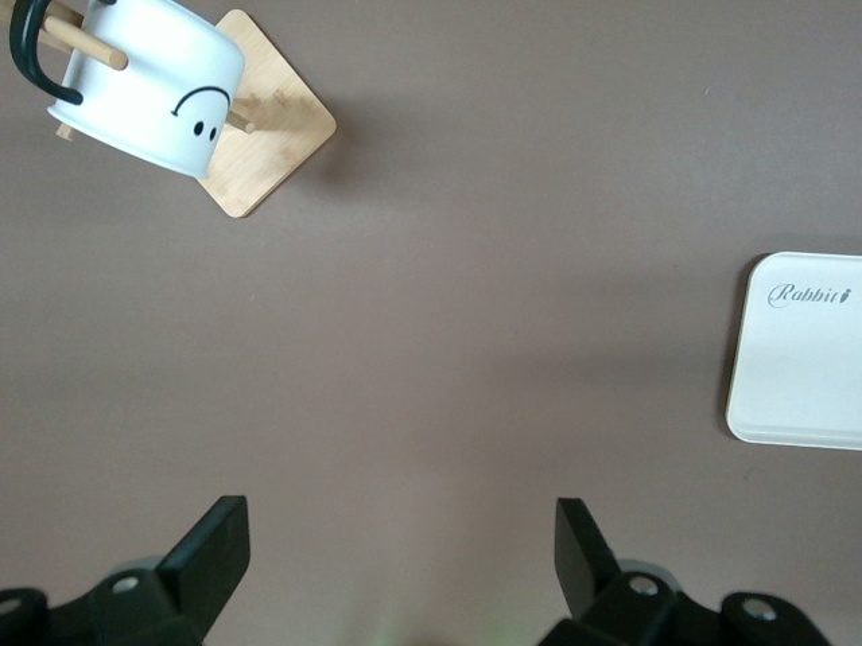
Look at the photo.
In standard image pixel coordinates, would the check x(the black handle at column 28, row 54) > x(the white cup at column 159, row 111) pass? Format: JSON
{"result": "no"}
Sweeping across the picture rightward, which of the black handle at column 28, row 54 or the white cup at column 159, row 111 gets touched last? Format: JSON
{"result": "the white cup"}
